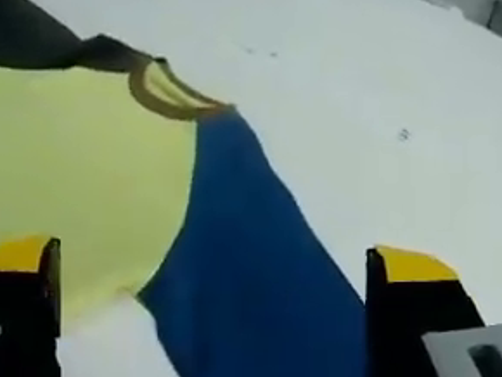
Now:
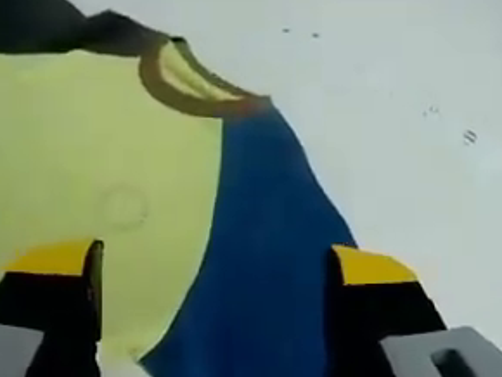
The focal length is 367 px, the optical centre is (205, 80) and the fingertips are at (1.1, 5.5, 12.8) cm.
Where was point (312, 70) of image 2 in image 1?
[276, 85]
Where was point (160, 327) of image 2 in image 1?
[149, 270]
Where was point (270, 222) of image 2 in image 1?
[236, 200]
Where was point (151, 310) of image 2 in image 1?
[142, 258]
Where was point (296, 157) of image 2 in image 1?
[257, 153]
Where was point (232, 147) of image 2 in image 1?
[205, 145]
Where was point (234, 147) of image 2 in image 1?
[206, 145]
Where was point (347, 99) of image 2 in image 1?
[301, 109]
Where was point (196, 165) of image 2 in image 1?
[174, 159]
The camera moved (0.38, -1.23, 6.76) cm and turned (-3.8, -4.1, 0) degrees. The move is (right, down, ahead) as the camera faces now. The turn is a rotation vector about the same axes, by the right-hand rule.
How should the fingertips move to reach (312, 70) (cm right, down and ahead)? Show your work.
In image 1: (276, 85)
Lens distortion: too large to triangulate
Depth by eye ≈ 34.1 cm
Right of the camera ≈ 10.3 cm
Down from the camera ≈ -1.0 cm
Offset = (right, down, depth) - fingertips = (10.3, -1.0, 34.1) - (1.1, 5.5, 12.8) = (9.2, -6.5, 21.3) cm
If I closed now, would that point be between the fingertips? no
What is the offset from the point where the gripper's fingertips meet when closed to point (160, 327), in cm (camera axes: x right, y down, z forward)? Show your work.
In image 1: (149, 270)
Lens distortion: too large to triangulate
Depth by eye ≈ 14.8 cm
Right of the camera ≈ -2.2 cm
Down from the camera ≈ 12.0 cm
Offset = (right, down, depth) - fingertips = (-2.2, 12.0, 14.8) - (1.1, 5.5, 12.8) = (-3.3, 6.5, 2.0) cm
If I closed now, would that point be between the fingertips? no
